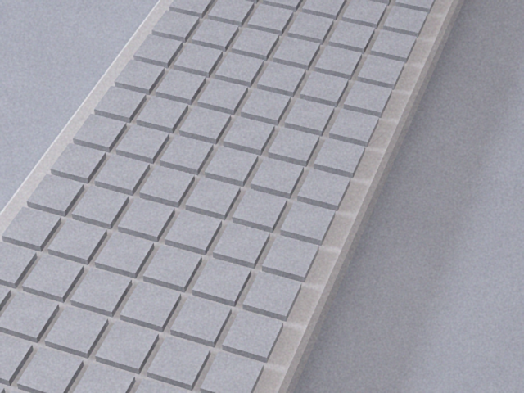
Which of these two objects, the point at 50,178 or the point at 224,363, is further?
the point at 50,178

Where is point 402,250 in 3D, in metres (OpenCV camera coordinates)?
(0.054, 0.021, 0.455)

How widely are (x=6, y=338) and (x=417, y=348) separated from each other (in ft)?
0.468

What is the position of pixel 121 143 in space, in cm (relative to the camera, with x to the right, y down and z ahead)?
(-5.6, -2.1, 47.1)

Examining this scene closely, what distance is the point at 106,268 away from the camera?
0.427m

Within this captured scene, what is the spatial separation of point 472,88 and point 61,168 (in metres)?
0.186

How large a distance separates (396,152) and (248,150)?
62 mm

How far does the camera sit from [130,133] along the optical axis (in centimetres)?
47.6

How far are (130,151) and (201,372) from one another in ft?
0.362

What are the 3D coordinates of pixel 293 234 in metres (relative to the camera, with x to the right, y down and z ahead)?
(0.012, 0.014, 0.436)

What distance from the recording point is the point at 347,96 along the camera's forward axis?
1.625 ft

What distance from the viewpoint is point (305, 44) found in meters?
0.516

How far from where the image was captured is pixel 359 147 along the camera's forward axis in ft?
1.536

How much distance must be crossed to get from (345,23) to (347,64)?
0.029 meters

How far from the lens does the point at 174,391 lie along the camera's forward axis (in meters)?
0.385

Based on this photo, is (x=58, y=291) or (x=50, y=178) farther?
(x=50, y=178)

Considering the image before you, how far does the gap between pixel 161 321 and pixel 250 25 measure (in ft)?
0.564

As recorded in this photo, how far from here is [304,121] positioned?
48.0cm

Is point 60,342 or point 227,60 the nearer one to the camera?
point 60,342

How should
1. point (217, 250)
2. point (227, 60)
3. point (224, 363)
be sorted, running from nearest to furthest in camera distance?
point (224, 363), point (217, 250), point (227, 60)

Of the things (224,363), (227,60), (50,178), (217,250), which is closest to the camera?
(224,363)

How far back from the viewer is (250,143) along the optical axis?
471 millimetres

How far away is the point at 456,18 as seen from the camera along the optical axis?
1.815 ft
